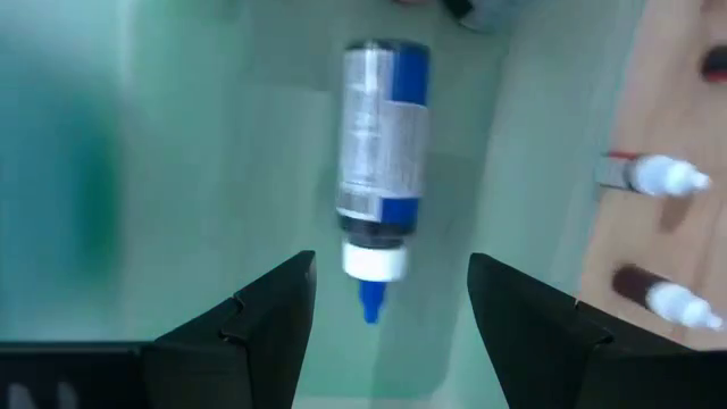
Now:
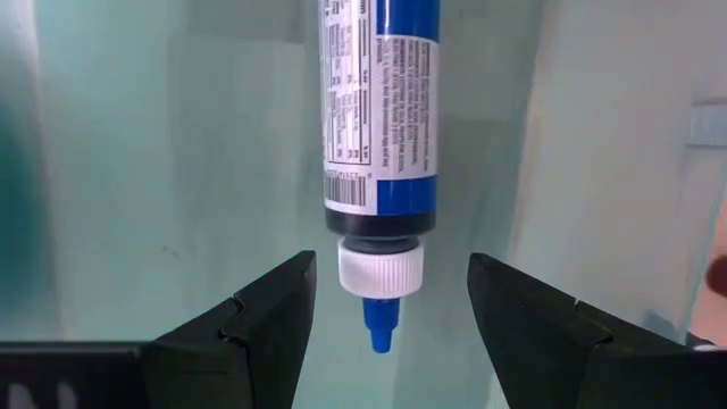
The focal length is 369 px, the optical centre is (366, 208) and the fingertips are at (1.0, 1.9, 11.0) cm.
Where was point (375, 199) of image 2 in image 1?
[377, 210]
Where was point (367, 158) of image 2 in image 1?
[374, 182]
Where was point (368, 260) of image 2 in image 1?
[366, 252]
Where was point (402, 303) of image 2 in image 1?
[389, 287]
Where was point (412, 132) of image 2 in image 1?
[407, 167]
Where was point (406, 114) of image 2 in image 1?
[403, 154]
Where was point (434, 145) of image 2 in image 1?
[421, 175]
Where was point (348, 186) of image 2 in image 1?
[358, 200]
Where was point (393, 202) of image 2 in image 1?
[391, 214]
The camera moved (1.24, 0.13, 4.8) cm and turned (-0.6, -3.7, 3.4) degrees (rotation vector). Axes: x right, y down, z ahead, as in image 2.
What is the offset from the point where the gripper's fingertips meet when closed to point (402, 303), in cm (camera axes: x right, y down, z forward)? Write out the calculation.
Match in image 1: (389, 287)
Lens distortion: small
With the camera's turn undone = (389, 287) rotated by (0.6, 3.7, -3.4) degrees = (418, 281)
Parallax in y = 281 - 303 = -22 px
Pixels from centre = 281 - 208 = 73 px
Depth = (focal length * move down - pixels from centre * move ahead) / parallax = (369 * 0.13 - 73 * 4.8) / (-22) = (47.97 - 350.4) / (-22) = -302.43 / (-22) = 13.7 cm
Right of the camera = (x - centre x) * depth / focal length = (402 - 366) * 13.7 / 369 = 1.3 cm
Down from the camera = (y - centre y) * depth / focal length = (303 - 208) * 13.7 / 369 = 3.5 cm
From the fingertips = (right, down, depth) - fingertips = (1.3, 3.5, 13.7) - (1.0, 1.9, 11.0) = (0.3, 1.6, 2.7) cm
If I closed now, would that point be between the fingertips? no
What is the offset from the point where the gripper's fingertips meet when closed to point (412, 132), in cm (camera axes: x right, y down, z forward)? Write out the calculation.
Match in image 1: (407, 167)
Lens distortion: small
With the camera's turn undone = (407, 167) rotated by (0.6, 3.7, -3.4) degrees = (429, 160)
Parallax in y = 160 - 132 = 28 px
Pixels from centre = 160 - 208 = -48 px
Depth = (focal length * move down - pixels from centre * move ahead) / parallax = (369 * 0.13 - (-48) * 4.8) / 28 = (47.97 - (-230.4)) / 28 = 278.37 / 28 = 9.9 cm
Right of the camera = (x - centre x) * depth / focal length = (412 - 366) * 9.9 / 369 = 1.2 cm
Down from the camera = (y - centre y) * depth / focal length = (132 - 208) * 9.9 / 369 = -2.0 cm
From the fingertips = (right, down, depth) - fingertips = (1.2, -2.0, 9.9) - (1.0, 1.9, 11.0) = (0.2, -3.9, -1.1) cm
If I closed now, would that point be between the fingertips? no
